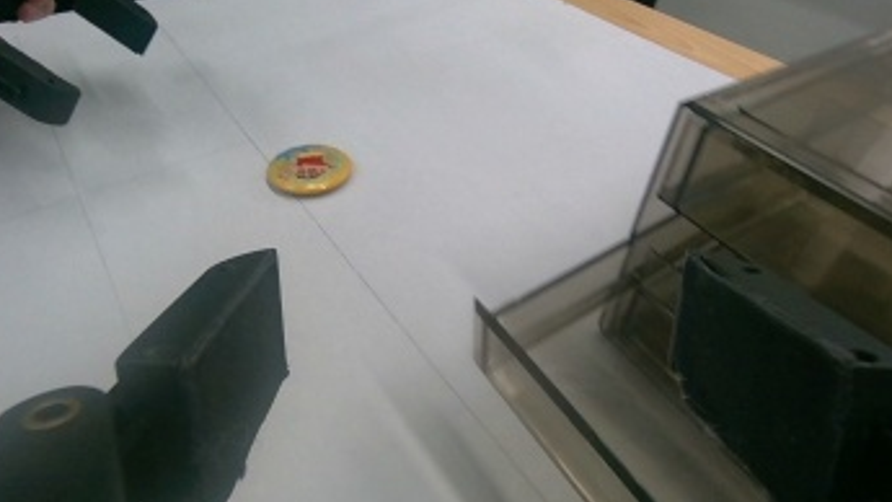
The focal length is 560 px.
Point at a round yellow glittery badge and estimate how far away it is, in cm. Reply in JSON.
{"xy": [308, 169], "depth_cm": 29.1}
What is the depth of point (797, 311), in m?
0.075
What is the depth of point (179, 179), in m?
0.294
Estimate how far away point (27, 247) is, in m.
0.256
